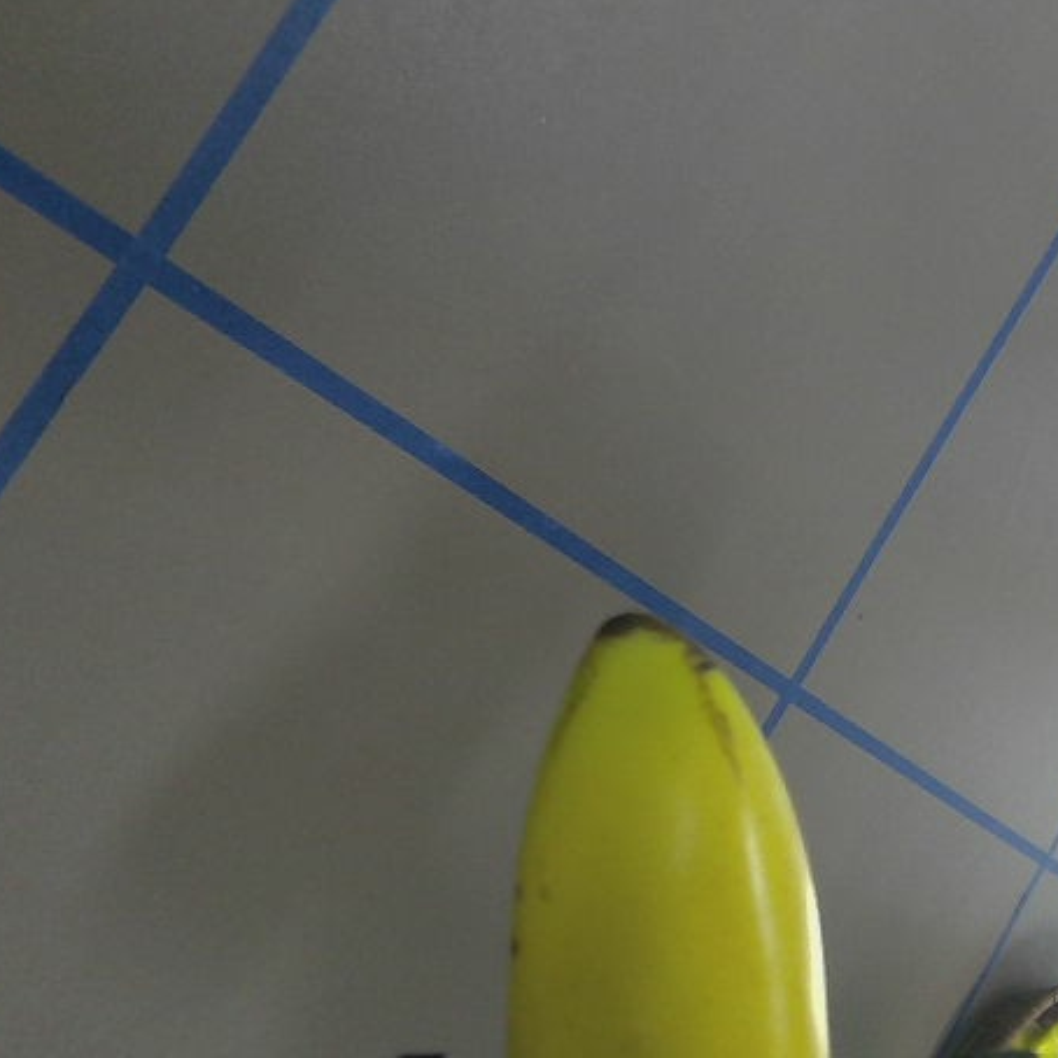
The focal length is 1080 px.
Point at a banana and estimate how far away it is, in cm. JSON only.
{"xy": [667, 924], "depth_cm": 11.5}
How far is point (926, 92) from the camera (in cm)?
52.2
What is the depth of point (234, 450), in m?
0.37
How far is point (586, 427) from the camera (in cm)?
45.6
